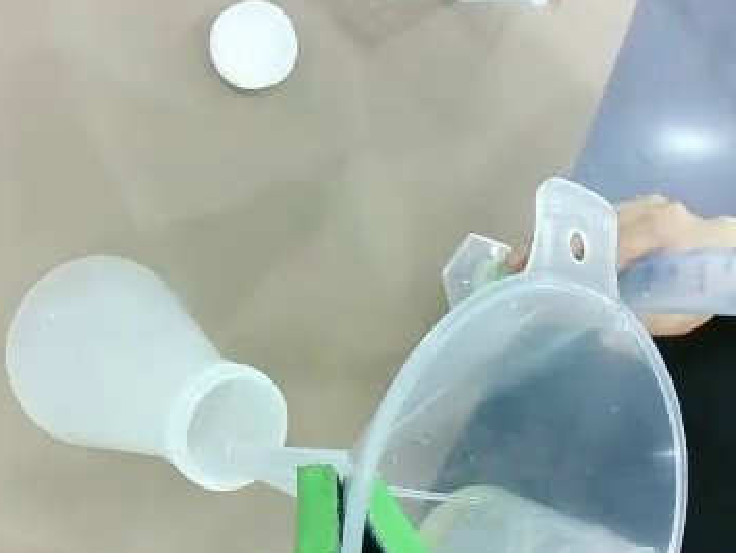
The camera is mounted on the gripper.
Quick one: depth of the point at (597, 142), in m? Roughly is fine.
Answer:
Approx. 2.12 metres
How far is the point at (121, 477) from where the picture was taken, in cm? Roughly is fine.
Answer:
Approx. 41 centimetres
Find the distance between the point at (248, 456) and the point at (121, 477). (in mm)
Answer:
Approx. 184 millimetres
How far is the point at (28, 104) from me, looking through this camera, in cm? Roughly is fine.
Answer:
Approx. 36 centimetres
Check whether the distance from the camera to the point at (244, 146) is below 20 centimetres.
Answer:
No
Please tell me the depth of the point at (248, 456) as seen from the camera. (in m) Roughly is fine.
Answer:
Approx. 0.27 metres
